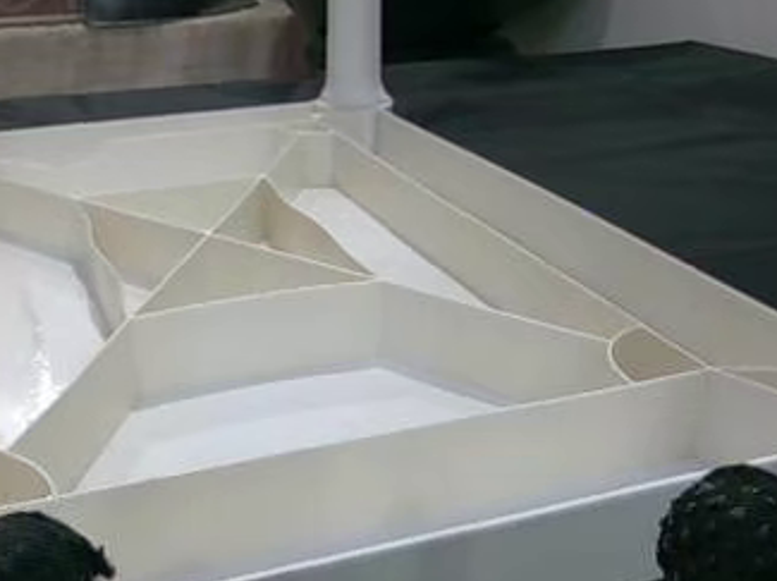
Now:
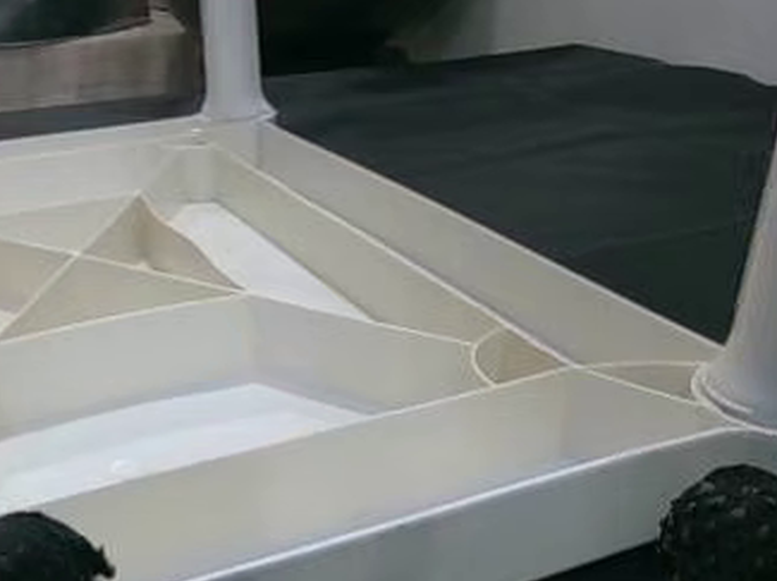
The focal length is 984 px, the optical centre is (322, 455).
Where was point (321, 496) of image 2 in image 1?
[464, 481]
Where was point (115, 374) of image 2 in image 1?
[248, 351]
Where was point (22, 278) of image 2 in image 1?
[152, 254]
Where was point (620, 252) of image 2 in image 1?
[744, 255]
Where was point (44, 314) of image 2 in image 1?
[178, 289]
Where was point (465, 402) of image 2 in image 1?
[606, 398]
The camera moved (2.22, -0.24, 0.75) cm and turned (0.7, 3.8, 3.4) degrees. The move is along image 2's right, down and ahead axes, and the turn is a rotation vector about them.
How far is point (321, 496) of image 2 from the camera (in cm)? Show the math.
Same point in image 1: (464, 481)
Lens distortion: small
Corrected for the turn = (464, 481) rotated by (-0.7, -3.8, -3.4) degrees = (400, 486)
Parallax in x = 400 − 321 = 79 px
Pixels from centre = 400 − 322 = 78 px
Depth = (focal length × move right − pixels from centre × move ahead) / parallax = (984 × 2.22 − 78 × 0.75) / 79 = (2184.48 − 58.5) / 79 = 2125.98 / 79 = 26.9 cm
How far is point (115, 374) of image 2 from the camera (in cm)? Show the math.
Same point in image 1: (248, 351)
Lens distortion: small
Corrected for the turn = (248, 351) rotated by (-0.7, -3.8, -3.4) degrees = (176, 369)
Parallax in x = 176 − 115 = 61 px
Pixels from centre = 176 − 322 = -146 px
Depth = (focal length × move right − pixels from centre × move ahead) / parallax = (984 × 2.22 − (-146) × 0.75) / 61 = (2184.48 − (-109.5)) / 61 = 2293.98 / 61 = 37.6 cm
